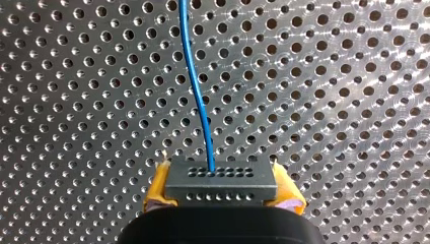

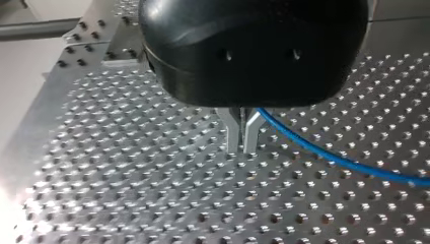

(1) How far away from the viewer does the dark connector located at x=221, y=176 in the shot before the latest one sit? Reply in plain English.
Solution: 11.4 centimetres.
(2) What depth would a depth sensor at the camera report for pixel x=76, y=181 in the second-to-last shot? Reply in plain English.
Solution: 32.0 centimetres from the camera.
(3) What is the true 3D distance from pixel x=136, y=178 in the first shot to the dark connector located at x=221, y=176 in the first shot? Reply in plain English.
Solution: About 21.5 centimetres, straight-line.
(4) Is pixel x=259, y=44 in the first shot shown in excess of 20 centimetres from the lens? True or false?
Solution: true
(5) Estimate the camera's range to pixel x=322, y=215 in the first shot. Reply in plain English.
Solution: Roughly 30.5 centimetres from the viewpoint.
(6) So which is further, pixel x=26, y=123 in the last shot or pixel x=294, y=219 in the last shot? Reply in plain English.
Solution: The more distant is pixel x=26, y=123 in the last shot.
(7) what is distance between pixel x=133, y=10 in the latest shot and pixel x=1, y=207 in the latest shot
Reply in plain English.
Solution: Best guess: 33.5 centimetres.
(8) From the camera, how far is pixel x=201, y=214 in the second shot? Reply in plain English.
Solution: Roughly 26.3 centimetres from the viewpoint.
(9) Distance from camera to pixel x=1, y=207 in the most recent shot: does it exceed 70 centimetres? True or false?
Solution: false
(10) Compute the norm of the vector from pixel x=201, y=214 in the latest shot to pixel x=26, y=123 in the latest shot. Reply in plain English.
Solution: About 24.5 centimetres.
